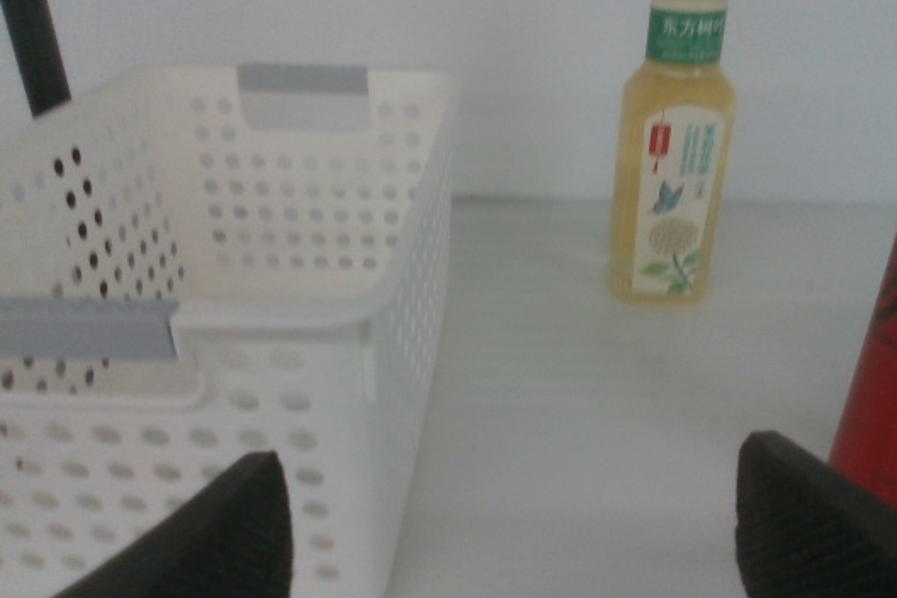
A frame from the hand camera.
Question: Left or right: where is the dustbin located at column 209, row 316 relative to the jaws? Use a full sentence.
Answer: In the photo, the dustbin located at column 209, row 316 is found to the left of the gripper.

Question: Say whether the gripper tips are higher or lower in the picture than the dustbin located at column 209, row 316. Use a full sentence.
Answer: The gripper tips are lower in the picture.

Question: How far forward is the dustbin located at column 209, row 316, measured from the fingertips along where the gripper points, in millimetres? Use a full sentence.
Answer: Depth-wise, along the approach, the dustbin located at column 209, row 316 lies in front of the fingers by 89mm.

